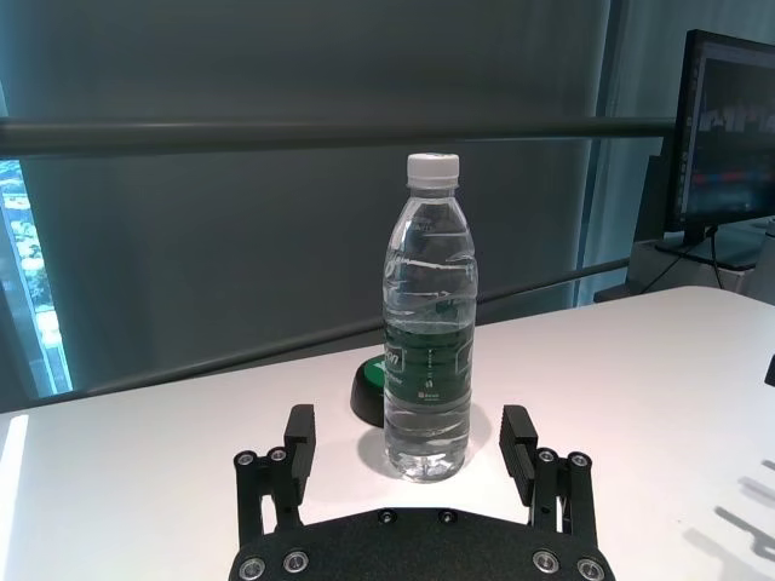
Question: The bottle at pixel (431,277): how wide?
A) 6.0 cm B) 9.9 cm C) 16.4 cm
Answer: A)

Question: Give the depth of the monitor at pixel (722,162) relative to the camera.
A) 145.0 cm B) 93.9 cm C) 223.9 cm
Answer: B)

